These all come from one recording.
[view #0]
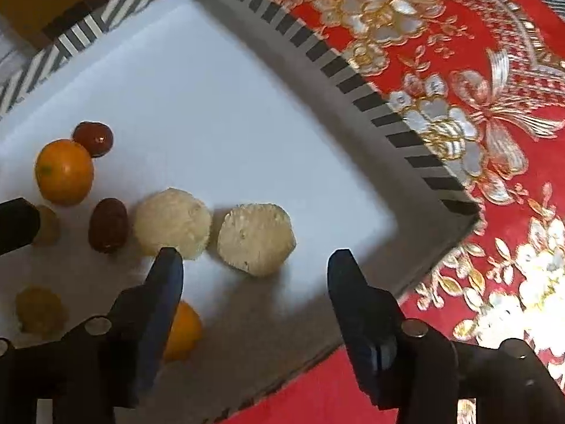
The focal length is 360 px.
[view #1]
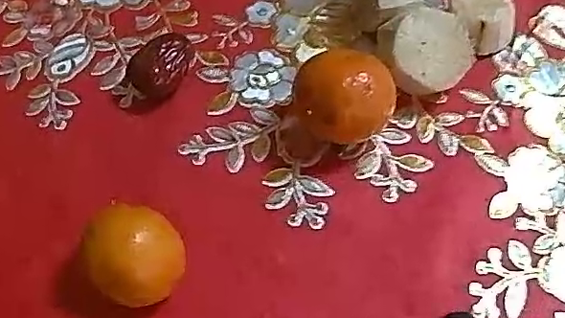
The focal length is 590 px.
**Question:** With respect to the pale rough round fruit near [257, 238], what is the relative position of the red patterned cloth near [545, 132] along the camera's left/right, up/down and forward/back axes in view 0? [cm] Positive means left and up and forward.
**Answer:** [-16.6, 4.8, 1.2]

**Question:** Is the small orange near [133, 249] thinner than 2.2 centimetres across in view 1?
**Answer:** no

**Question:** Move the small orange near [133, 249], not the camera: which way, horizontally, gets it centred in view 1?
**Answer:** right

